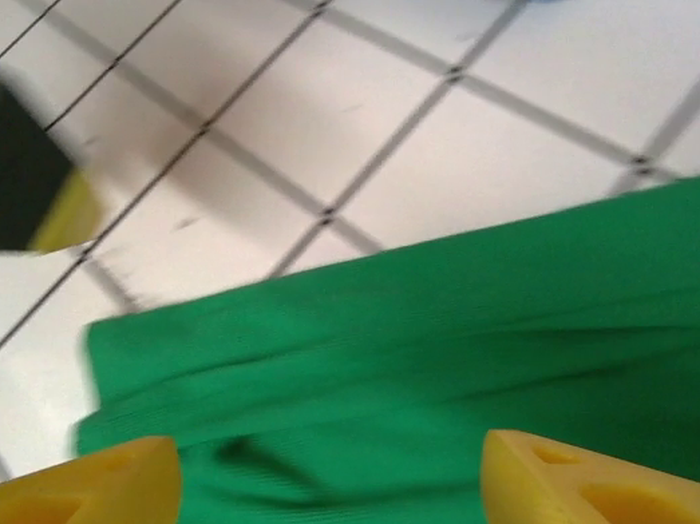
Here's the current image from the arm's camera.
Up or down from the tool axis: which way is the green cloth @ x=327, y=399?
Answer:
down
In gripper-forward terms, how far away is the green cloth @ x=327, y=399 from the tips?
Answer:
about 104 mm
